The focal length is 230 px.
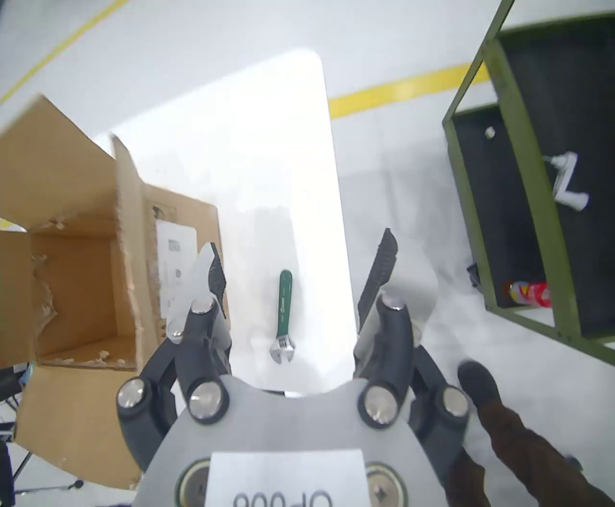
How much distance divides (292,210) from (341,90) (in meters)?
0.921

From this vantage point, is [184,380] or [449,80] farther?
[449,80]

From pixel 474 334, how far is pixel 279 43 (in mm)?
1585

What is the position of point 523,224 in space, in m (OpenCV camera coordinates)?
(0.707, -0.052, 0.693)

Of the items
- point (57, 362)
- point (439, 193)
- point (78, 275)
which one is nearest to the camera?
point (57, 362)

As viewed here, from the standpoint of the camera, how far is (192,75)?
1.265 meters

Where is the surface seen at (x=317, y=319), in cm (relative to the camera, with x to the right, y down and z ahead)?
(2.4, 12.7, 37.2)

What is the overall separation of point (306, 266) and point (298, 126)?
24.3 cm

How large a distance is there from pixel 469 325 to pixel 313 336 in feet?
2.571

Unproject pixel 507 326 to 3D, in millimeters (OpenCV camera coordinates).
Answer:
(758, 316, 800)

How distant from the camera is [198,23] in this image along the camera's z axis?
1.287 m

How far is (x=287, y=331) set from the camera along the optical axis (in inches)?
14.91

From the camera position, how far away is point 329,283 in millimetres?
370

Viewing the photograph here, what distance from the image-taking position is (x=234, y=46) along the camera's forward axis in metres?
1.207

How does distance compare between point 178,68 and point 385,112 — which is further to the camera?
point 178,68

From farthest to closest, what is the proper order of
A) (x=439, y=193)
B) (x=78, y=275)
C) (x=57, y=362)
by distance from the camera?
(x=439, y=193) > (x=78, y=275) > (x=57, y=362)

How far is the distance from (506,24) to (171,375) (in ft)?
5.113

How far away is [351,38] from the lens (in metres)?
1.041

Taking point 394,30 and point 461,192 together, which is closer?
point 461,192

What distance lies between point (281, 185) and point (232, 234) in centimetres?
12.7

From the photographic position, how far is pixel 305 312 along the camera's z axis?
0.378 meters

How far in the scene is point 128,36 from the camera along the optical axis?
144.2 cm

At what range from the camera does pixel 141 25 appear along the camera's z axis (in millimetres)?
1415
